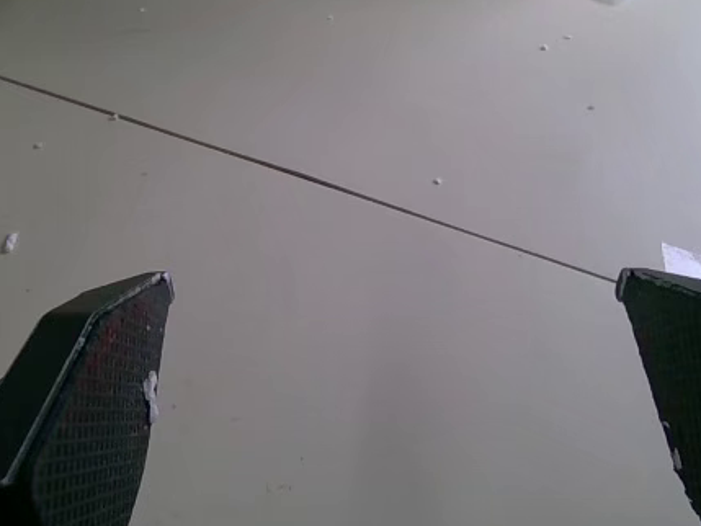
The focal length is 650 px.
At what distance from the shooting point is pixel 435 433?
0.19 m

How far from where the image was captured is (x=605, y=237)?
0.25m

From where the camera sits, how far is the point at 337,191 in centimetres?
24.1

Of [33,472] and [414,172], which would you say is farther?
[414,172]

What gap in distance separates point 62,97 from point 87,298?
0.629 ft

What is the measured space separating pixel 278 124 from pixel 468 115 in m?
0.08

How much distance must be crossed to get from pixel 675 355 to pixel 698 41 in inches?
12.30

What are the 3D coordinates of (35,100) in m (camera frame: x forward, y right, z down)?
(0.238, -0.119, -0.062)

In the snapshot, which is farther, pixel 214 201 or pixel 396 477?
pixel 214 201

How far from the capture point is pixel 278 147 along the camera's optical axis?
0.25 metres

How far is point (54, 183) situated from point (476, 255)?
0.15m

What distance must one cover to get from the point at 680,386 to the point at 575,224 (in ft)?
0.57

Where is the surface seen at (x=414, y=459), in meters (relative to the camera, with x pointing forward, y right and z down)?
(0.185, 0.018, 0.055)

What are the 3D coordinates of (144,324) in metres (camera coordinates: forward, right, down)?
(0.088, -0.028, 0.008)

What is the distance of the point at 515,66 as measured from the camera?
0.30 metres

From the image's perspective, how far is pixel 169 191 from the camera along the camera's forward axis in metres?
0.23

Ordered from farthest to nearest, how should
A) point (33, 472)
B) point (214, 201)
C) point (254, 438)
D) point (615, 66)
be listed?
point (615, 66) > point (214, 201) > point (254, 438) > point (33, 472)

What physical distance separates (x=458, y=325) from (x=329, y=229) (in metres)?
0.06

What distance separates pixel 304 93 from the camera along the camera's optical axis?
0.27 meters

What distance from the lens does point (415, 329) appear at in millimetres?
213

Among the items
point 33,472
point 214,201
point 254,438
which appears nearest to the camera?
point 33,472

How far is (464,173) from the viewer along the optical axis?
25.8cm
